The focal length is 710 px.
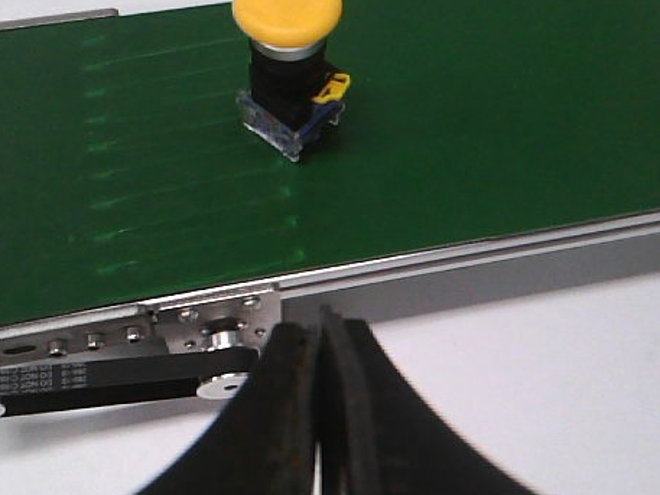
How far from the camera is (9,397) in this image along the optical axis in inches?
10.17

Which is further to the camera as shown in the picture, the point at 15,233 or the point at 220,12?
the point at 220,12

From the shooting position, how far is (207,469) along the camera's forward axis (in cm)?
7.3

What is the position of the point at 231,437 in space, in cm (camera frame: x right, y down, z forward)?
(-1.1, 2.1, 8.0)

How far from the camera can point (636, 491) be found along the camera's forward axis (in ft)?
1.031

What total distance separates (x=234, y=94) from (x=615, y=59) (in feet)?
0.581

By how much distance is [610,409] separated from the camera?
1.081 ft

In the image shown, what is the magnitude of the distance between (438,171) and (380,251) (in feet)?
0.151

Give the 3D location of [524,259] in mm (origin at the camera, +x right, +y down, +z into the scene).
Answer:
(84, 5, 307)

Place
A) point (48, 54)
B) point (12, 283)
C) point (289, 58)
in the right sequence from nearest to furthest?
point (289, 58) → point (12, 283) → point (48, 54)

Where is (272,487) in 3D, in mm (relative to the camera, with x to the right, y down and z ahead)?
(-6, 23, 71)

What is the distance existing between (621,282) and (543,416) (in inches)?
3.24

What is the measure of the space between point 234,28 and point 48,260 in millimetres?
139

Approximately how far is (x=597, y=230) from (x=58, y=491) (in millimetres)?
251

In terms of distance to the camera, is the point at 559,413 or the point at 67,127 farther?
the point at 559,413

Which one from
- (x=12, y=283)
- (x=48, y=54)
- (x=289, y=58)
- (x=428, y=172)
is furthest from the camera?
(x=48, y=54)

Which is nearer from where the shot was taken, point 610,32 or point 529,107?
point 529,107

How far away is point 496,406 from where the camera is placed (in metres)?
0.329

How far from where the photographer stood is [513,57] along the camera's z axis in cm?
32.8

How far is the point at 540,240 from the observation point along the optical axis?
29.2cm

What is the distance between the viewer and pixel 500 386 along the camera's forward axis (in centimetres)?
33.3

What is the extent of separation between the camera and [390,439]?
0.261 feet

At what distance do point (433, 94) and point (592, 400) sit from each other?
0.515 feet
